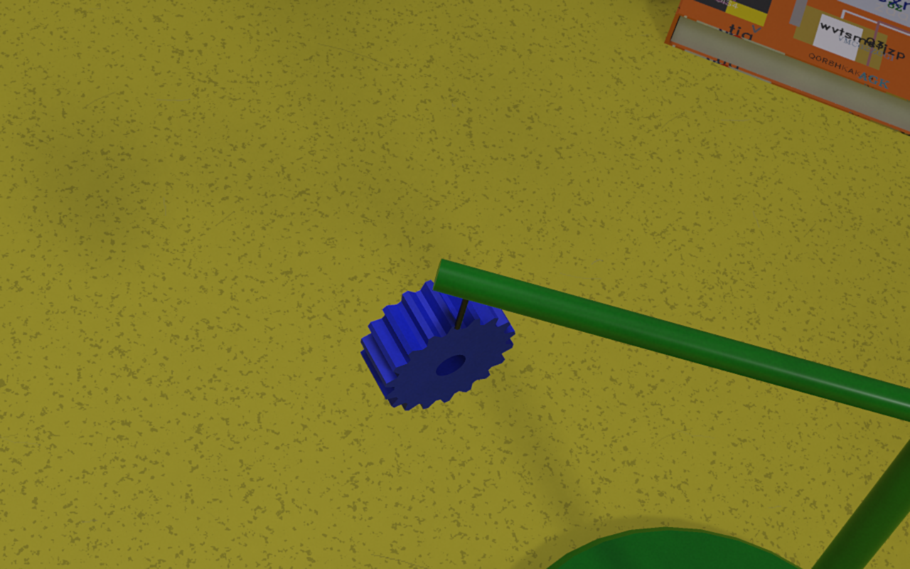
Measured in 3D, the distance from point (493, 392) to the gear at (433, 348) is 0.221 meters.
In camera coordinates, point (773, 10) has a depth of 0.737 meters.
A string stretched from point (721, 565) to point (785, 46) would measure 0.268 meters.
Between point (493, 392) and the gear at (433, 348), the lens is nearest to the gear at (433, 348).
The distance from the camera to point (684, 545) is 0.560 meters.
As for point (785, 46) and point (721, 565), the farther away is point (785, 46).
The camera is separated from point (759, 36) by 0.724 meters.
